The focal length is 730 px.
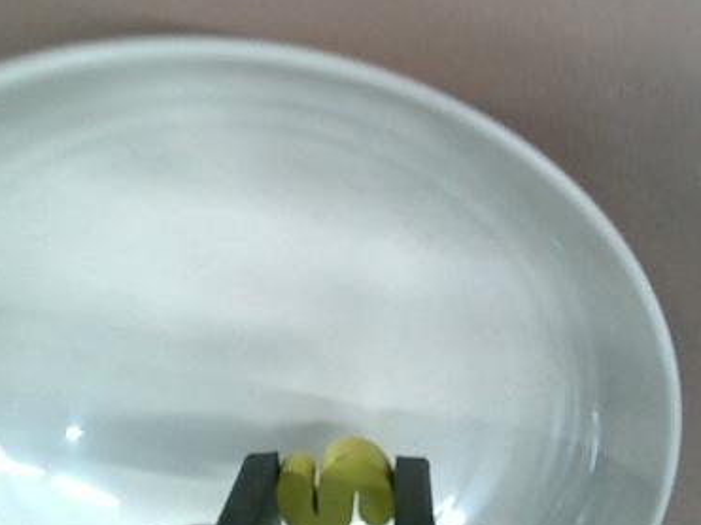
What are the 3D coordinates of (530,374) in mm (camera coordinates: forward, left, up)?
(170, -42, -26)

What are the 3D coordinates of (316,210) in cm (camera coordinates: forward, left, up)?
(15.2, 0.7, 1.1)

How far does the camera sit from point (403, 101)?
13.4cm

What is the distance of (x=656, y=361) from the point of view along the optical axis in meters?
0.155

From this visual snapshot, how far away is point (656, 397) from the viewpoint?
158 mm

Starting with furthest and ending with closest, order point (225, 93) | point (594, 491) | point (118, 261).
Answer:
point (594, 491) > point (118, 261) > point (225, 93)

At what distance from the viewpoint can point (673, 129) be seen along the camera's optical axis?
152 millimetres

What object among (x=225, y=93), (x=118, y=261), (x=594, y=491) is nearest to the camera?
(x=225, y=93)

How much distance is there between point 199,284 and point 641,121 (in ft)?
0.330

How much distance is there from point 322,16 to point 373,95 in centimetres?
2.0

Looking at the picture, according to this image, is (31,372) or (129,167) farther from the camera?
(31,372)

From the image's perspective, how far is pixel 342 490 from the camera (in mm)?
149

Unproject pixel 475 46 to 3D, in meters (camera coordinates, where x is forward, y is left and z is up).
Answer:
(0.143, -0.025, 0.043)

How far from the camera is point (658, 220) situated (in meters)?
0.161

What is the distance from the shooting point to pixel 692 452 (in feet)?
0.625

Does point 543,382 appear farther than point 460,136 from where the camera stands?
Yes

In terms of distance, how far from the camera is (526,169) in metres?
0.140

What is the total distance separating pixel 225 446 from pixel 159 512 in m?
0.027

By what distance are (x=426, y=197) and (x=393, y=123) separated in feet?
0.060

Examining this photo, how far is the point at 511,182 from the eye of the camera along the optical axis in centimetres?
14.4

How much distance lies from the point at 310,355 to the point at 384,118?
0.059 metres

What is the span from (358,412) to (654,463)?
69 millimetres
